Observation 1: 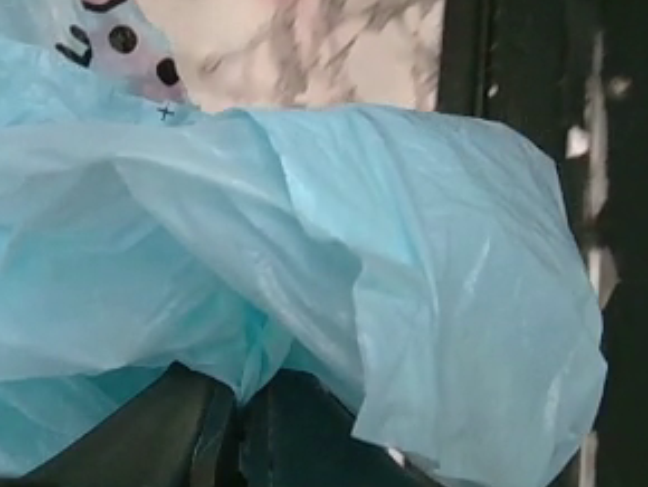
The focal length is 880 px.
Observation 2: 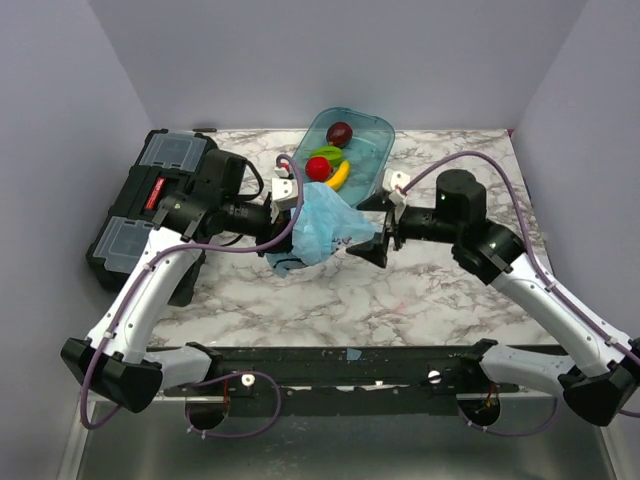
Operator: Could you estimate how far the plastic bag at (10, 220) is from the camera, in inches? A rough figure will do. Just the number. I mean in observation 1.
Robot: 5
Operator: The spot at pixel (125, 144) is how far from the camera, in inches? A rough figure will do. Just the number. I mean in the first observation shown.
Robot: 5
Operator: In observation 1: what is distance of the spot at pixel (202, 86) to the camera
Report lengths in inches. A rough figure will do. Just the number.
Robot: 18
